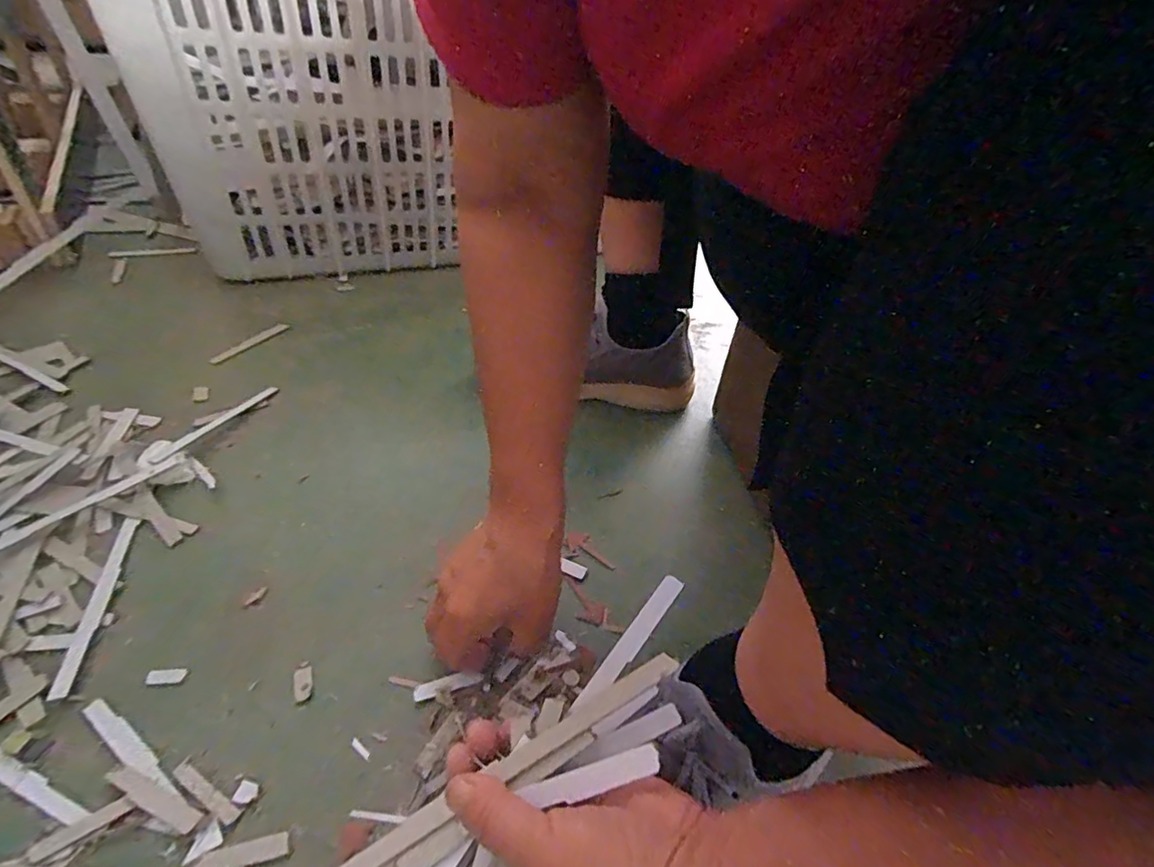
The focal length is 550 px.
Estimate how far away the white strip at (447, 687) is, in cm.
36.6
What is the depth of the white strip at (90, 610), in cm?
38.7
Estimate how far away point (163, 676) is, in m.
0.350
